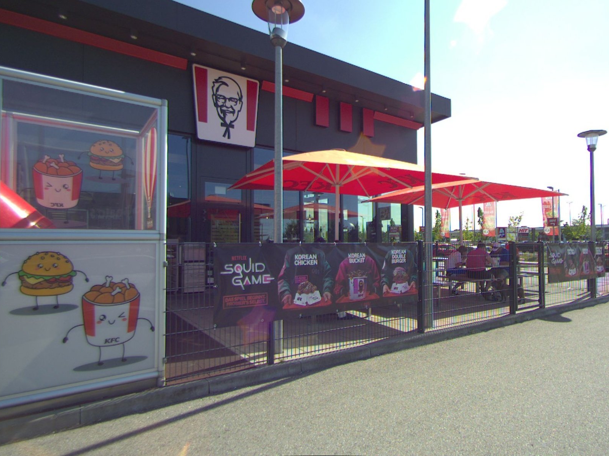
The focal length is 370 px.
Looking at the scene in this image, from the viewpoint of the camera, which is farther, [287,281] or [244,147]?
[244,147]

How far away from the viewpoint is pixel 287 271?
4.15 m

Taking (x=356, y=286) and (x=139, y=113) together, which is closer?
(x=139, y=113)

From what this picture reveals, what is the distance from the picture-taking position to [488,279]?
7.97 metres

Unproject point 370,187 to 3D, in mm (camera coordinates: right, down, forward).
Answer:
(1747, -1033, 9875)

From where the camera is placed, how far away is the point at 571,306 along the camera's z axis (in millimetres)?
7419

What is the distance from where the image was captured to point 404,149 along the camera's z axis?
1473 cm

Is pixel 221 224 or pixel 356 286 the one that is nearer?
pixel 356 286

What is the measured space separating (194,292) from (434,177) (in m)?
6.27

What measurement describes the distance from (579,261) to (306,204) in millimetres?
9730

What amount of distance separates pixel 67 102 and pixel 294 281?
2.87 m

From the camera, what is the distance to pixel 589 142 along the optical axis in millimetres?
9333

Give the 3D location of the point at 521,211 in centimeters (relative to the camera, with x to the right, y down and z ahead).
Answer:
(2175, -160, 3632)

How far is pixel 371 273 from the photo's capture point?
481cm

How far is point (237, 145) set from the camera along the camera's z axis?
36.6 ft

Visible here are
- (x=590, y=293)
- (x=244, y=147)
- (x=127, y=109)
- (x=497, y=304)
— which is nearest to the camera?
(x=127, y=109)

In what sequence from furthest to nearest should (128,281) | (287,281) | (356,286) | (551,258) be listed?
(551,258), (356,286), (287,281), (128,281)

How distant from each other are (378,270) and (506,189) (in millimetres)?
7755

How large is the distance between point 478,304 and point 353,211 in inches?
365

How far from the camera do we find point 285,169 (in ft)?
28.6

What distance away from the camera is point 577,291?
351 inches

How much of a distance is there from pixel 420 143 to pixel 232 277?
11.5 ft

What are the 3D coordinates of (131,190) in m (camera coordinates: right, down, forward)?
(-2.03, -0.42, 4.54)
